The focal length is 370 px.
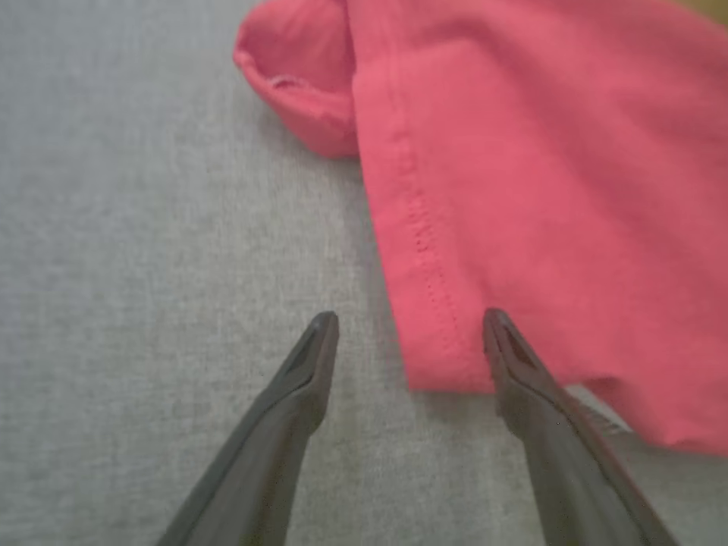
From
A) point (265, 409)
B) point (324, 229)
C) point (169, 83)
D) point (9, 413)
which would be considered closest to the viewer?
point (265, 409)

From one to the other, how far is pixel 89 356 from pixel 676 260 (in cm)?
17.3

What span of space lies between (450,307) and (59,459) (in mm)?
106

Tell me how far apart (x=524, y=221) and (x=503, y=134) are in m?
0.032

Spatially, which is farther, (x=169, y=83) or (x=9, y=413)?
(x=169, y=83)

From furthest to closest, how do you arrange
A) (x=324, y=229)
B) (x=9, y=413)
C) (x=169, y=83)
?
(x=169, y=83) > (x=324, y=229) > (x=9, y=413)

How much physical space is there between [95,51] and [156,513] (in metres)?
0.179

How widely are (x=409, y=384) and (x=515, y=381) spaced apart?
0.036 meters

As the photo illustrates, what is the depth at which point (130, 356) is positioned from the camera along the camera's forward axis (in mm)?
105

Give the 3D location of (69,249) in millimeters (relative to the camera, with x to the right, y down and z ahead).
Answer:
(-87, -7, 118)

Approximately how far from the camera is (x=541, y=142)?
0.398 ft

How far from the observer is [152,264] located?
0.389 feet

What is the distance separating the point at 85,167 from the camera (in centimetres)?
13.3

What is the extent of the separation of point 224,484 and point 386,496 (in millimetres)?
55

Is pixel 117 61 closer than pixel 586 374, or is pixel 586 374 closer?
pixel 586 374

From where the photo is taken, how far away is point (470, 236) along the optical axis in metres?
0.115

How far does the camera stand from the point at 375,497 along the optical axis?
9.7 centimetres

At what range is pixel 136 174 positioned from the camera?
0.440 ft

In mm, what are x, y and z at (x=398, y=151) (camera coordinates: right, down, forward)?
(12, -41, 125)

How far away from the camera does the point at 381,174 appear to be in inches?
4.90

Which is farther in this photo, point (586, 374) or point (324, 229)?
point (324, 229)

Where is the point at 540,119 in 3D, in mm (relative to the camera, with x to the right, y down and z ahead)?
(60, -53, 122)

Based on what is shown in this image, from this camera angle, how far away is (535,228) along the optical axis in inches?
4.44
